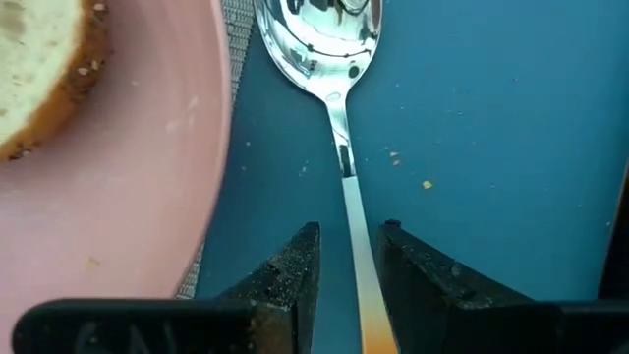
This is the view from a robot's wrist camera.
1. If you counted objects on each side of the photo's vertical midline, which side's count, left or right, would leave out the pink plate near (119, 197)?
right
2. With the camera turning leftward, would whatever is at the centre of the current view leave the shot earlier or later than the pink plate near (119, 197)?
earlier
